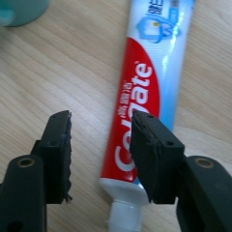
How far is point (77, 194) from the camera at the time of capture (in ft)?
0.47

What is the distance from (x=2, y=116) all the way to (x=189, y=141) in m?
0.14

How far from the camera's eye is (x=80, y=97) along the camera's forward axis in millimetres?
165

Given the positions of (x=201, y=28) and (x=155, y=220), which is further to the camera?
(x=201, y=28)

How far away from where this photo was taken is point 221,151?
160 mm

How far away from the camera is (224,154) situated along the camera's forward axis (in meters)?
0.16

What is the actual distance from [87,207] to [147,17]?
0.476 ft

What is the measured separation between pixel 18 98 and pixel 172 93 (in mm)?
116

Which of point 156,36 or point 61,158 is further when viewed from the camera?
point 156,36

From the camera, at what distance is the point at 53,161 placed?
71 millimetres

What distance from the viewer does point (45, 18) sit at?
0.19 meters

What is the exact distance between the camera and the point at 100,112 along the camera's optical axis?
162 millimetres

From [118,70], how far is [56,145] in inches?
4.60

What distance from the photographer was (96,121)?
0.524 feet

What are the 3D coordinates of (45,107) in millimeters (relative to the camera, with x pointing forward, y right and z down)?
(160, -56, -7)

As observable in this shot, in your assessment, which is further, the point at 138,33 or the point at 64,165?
the point at 138,33

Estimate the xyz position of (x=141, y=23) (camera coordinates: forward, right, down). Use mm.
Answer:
(162, 19, -69)

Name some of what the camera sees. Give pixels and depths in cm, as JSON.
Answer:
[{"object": "tube", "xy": [146, 82], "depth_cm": 14.0}]
